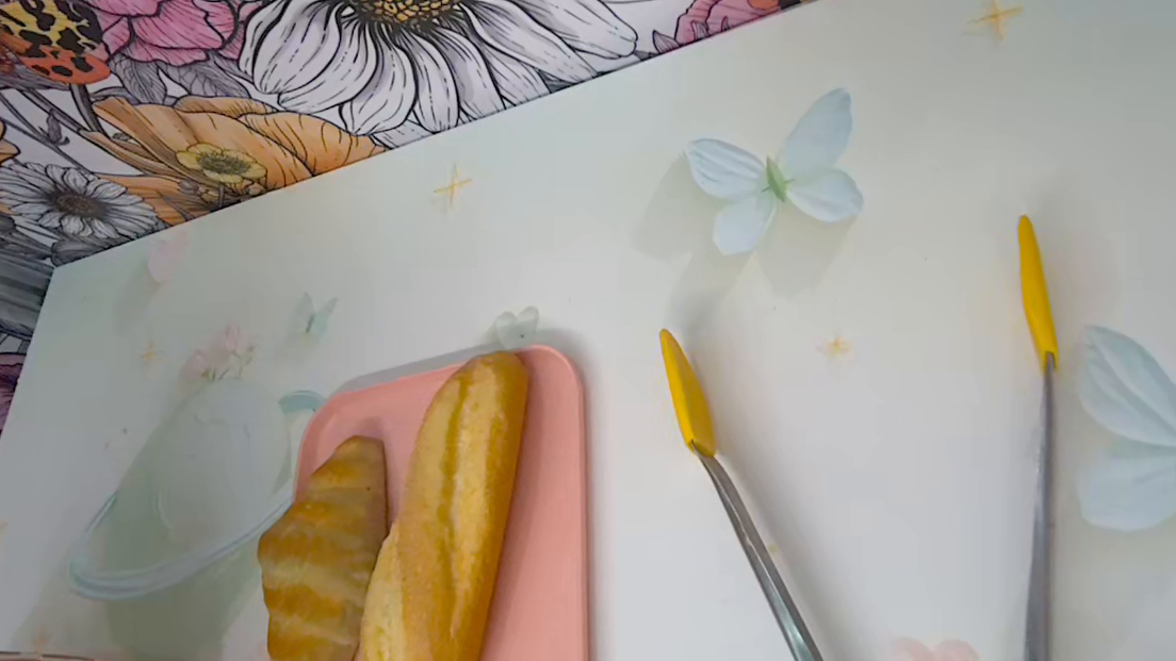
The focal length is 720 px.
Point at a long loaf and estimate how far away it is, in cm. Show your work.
Position in the image: (438, 559)
Endpoints: (386, 539), (499, 562)
Size in the image = sqrt((499 - 386)^2 + (562 - 539)^2) = 115 px
Actual size ≈ 6.3 cm
Distance = focal length * actual size / size in the image = 720 * 6.3 / 115 = 39.4 cm
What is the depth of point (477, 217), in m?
0.52
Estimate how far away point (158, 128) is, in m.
0.56
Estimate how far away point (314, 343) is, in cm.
54.8
